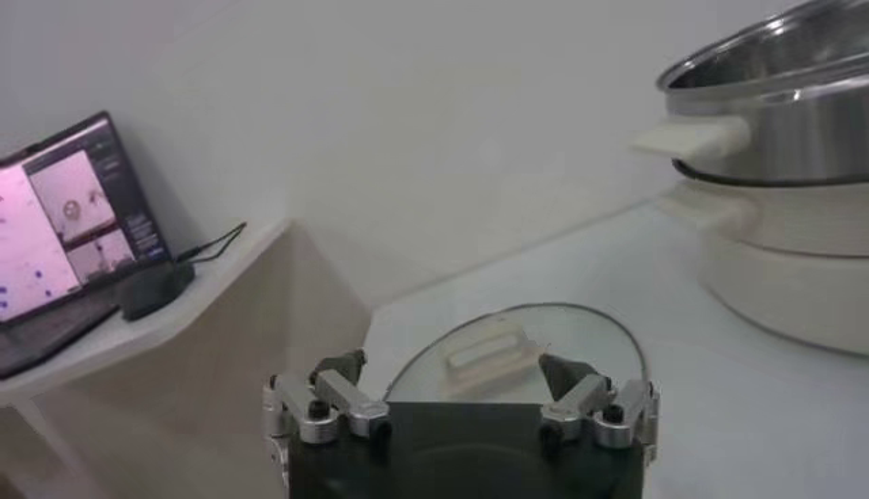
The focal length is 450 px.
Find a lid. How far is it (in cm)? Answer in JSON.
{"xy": [475, 366], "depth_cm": 43.6}
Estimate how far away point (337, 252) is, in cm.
74.3
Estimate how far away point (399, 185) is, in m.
0.70
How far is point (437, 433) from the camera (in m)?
0.15
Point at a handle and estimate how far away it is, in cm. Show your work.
Pixel: (689, 138)
Edges: (634, 141), (750, 138)
Size in the image = √((750 - 634)² + (141 - 138)²) = 116 px
Real size ≈ 8.1 cm
Distance = focal length · real size / size in the image = 450 · 8.1 / 116 = 31.4 cm
